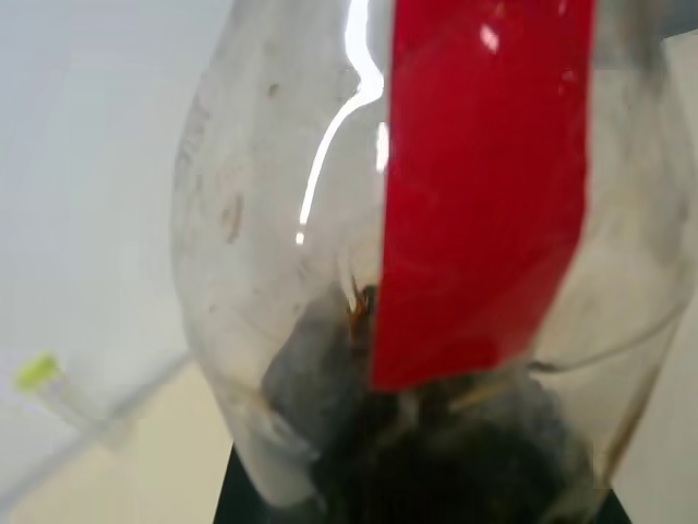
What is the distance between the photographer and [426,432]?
7.3cm

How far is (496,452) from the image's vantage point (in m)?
0.071

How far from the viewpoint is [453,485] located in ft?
0.213

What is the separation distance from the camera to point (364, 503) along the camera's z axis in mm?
65

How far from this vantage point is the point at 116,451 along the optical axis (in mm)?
433

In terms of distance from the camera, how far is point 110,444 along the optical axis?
445mm

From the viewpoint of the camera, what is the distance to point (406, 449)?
7.0 centimetres
